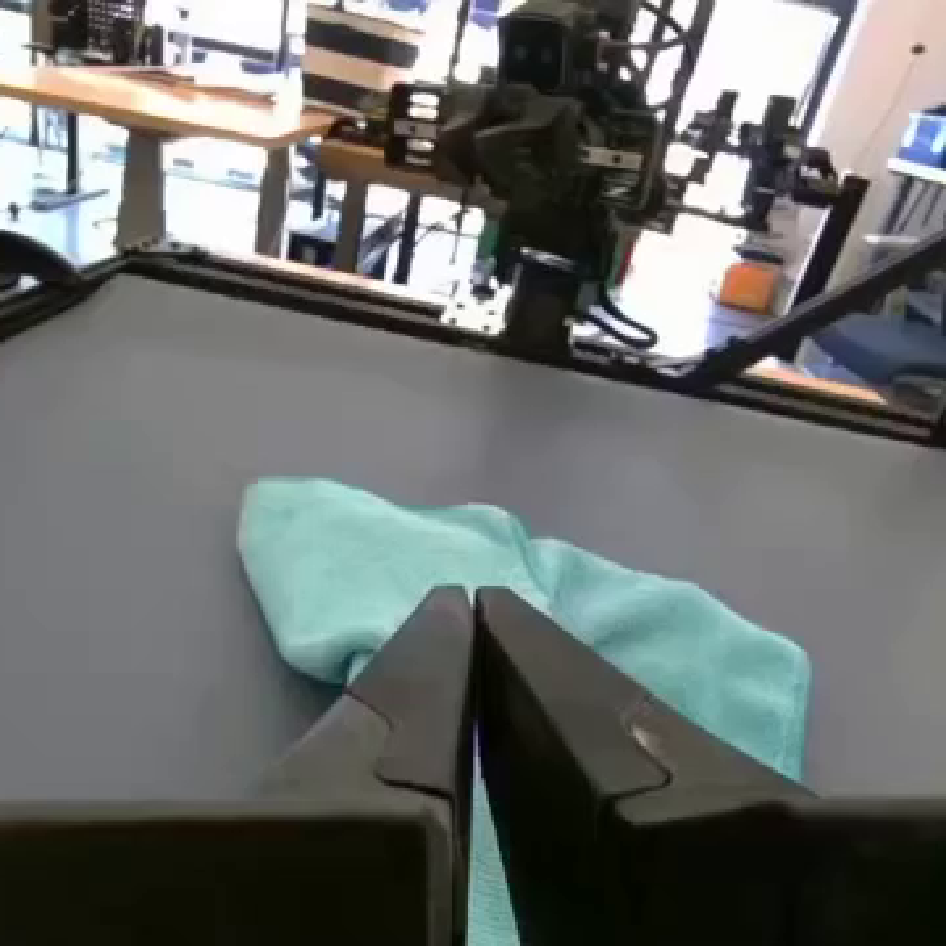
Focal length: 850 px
Operator: Operator question: is the towel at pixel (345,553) on the right of the gripper?
Robot: No.
Operator: if the hand moves 30 cm straight ahead, does it still fall short of the towel
Robot: No.
